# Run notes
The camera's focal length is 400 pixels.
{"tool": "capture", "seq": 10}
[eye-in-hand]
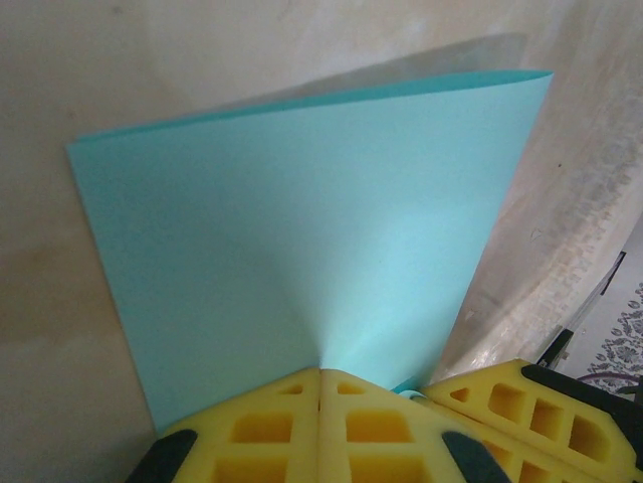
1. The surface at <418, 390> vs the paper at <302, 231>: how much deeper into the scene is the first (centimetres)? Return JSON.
{"estimate_cm": 8}
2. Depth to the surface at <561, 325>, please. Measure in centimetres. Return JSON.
{"estimate_cm": 41}
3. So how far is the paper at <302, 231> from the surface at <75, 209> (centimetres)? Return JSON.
{"estimate_cm": 3}
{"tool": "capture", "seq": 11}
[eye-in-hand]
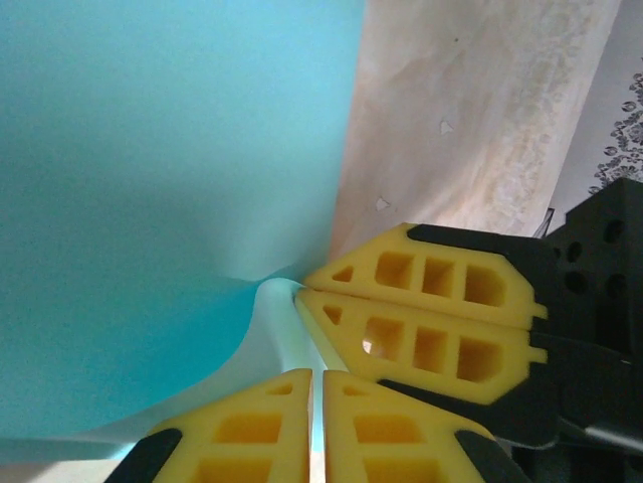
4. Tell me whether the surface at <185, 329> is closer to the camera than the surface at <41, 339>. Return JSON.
{"estimate": false}
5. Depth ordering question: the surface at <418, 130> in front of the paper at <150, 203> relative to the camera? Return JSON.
{"estimate": false}
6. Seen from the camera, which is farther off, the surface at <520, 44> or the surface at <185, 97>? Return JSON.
{"estimate": "surface at <520, 44>"}
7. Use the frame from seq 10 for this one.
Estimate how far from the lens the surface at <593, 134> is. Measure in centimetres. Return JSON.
{"estimate_cm": 17}
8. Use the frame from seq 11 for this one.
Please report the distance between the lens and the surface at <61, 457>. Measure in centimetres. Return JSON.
{"estimate_cm": 8}
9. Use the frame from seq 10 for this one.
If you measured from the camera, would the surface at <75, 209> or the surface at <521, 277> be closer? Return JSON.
{"estimate": "surface at <75, 209>"}
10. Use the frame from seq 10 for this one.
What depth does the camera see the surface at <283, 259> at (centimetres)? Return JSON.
{"estimate_cm": 6}
